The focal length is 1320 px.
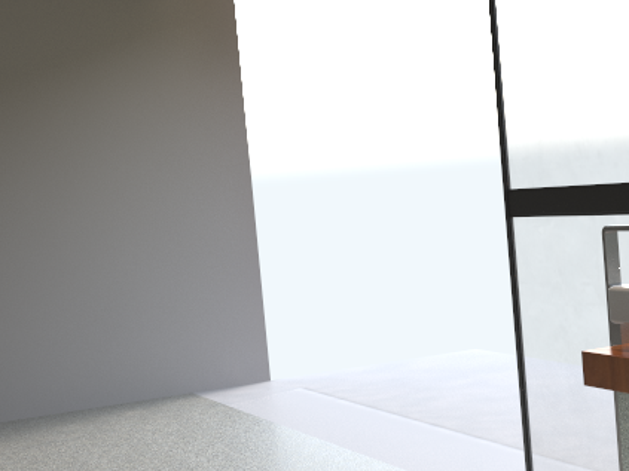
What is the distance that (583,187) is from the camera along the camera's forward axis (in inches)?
156

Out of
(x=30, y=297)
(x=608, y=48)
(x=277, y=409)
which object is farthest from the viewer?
(x=30, y=297)

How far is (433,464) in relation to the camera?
17.1ft

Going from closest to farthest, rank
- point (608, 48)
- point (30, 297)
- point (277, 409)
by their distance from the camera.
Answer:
point (608, 48), point (277, 409), point (30, 297)

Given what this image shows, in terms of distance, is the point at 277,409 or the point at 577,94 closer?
the point at 577,94

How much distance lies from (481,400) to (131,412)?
1968 mm

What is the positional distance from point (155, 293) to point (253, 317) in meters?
0.62

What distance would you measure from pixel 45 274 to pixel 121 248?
45 centimetres

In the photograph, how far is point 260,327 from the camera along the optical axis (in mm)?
7943

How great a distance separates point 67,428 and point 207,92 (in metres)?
2.14

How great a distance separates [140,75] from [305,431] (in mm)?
2534

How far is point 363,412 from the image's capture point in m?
6.57

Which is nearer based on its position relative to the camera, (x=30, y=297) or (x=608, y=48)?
(x=608, y=48)

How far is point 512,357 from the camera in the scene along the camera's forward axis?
7977 millimetres

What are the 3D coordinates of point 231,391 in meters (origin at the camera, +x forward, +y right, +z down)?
(7.69, -0.48, 0.91)

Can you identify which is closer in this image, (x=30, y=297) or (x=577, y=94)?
(x=577, y=94)

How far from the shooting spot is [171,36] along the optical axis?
304 inches

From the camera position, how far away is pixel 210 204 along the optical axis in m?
7.82

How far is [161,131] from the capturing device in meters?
7.71

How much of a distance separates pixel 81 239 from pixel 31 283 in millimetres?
362

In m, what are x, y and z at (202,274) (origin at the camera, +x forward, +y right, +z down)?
(7.81, -0.65, 0.23)

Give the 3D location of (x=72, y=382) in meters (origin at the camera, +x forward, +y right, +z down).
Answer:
(7.51, -1.36, 0.83)

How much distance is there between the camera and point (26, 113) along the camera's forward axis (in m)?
7.42
